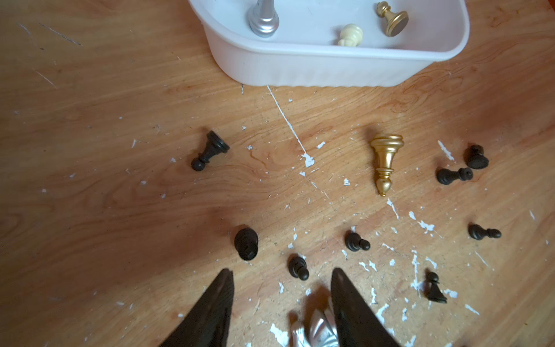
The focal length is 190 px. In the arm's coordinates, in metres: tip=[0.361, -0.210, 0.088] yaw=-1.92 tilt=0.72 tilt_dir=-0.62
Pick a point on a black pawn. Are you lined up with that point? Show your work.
Black pawn: at (298, 267)
Where the gripper would land, going straight down: (261, 251)
Gap right in the picture ≈ 0.027 m
Gap up in the picture ≈ -0.010 m
Picture right, in the arm's axes = (cos(yaw), sin(yaw)) = (cos(-1.92), sin(-1.92)) = (-0.342, -0.940)
Picture up, in the arm's axes = (-sin(yaw), cos(yaw)) = (0.940, -0.342)
Move = gap right × picture right + gap up × picture up = 0.027 × (-0.342, -0.940) + (-0.010) × (0.940, -0.342) = (-0.019, -0.022) m
Goal = tip + move = (0.361, -0.210) + (-0.019, -0.022) = (0.342, -0.232) m
Distance to move = √((-0.019)² + (-0.022)²) = 0.029 m
Lined up (within 0.02 m)? 0.029 ≥ 0.02, so no
